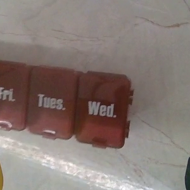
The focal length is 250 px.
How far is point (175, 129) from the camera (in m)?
0.146
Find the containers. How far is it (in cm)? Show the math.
Position in the image: (33, 101)
Edges: (26, 127), (34, 66)
Apparent size = sqrt((34 - 26)^2 + (127 - 66)^2) = 62 px
Physical size ≈ 3.6 cm
Depth = focal length * physical size / apparent size = 250 * 3.6 / 62 = 14.5 cm
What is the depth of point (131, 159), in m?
0.153
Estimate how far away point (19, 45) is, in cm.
16.6
